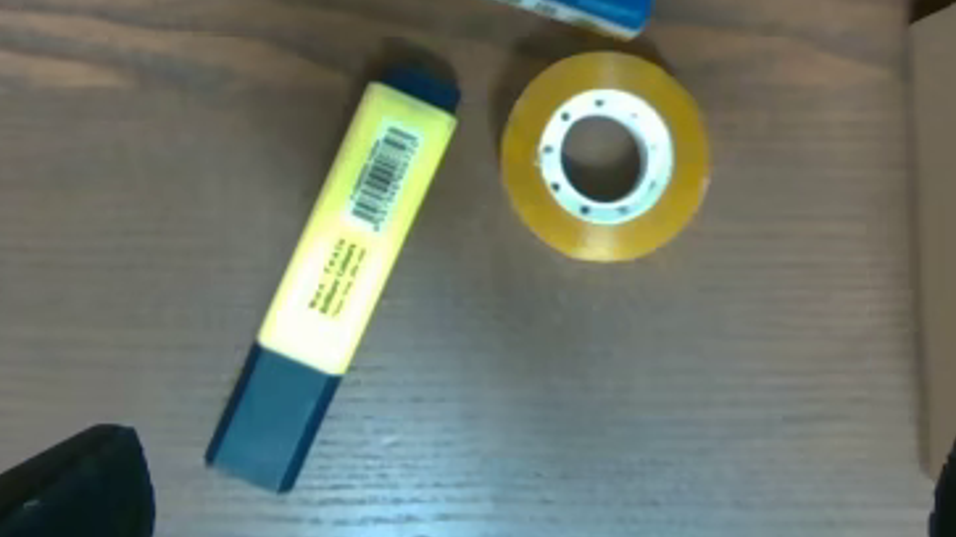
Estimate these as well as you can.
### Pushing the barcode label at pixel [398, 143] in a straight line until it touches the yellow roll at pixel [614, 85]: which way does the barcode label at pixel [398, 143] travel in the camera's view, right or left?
right

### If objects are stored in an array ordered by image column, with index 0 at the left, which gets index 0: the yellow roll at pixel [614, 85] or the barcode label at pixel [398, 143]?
the barcode label

